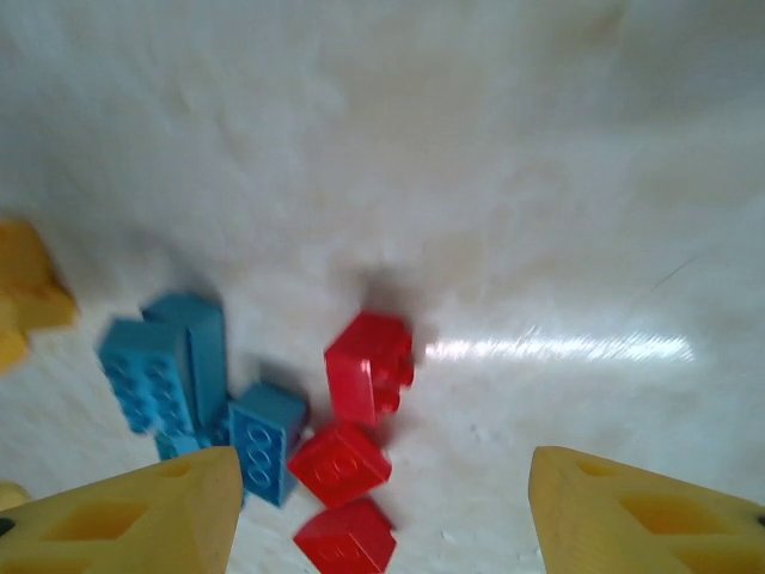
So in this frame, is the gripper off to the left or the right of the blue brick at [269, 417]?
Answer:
right
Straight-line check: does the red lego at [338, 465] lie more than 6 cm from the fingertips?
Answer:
yes
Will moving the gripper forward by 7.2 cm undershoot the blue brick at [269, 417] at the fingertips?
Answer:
yes
